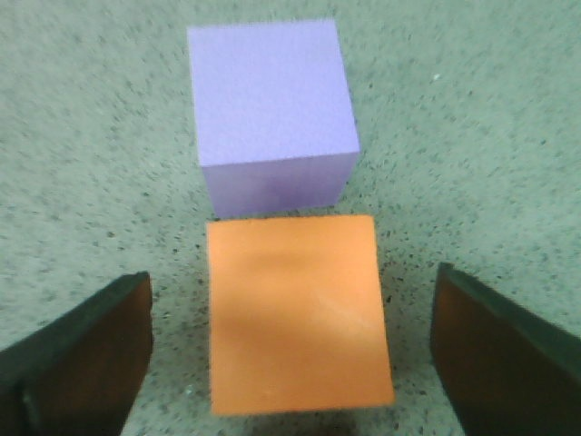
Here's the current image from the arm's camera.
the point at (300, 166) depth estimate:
173 millimeters
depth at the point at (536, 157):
238 millimeters
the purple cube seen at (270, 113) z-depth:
170 millimeters
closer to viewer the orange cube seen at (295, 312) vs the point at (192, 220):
the orange cube seen at (295, 312)
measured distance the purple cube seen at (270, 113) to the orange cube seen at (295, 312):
75 millimeters
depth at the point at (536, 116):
247 millimeters
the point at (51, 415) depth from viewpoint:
67 millimeters
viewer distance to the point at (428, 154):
235 millimeters
